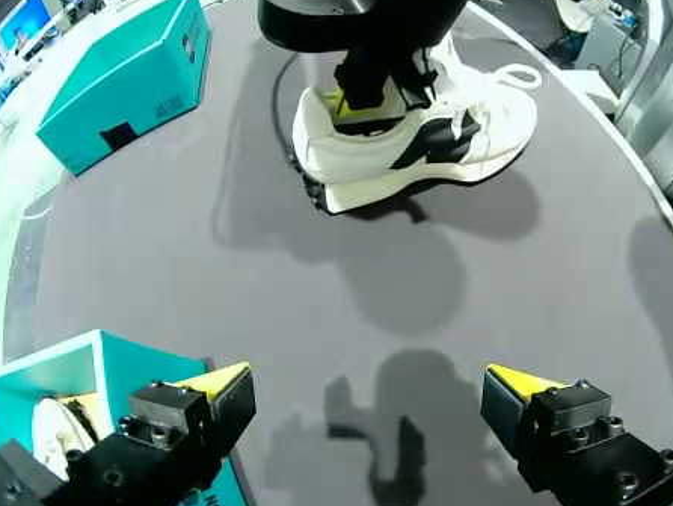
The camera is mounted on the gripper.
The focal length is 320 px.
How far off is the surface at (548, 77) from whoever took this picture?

401 millimetres

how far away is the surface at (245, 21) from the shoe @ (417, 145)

645 millimetres

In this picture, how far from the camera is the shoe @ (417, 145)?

270 millimetres

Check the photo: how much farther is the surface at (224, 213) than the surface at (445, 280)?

69 millimetres

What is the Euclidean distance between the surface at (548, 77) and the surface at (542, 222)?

325 millimetres

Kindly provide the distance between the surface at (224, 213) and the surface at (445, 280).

253 millimetres

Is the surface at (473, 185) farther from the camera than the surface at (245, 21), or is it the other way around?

The surface at (245, 21)

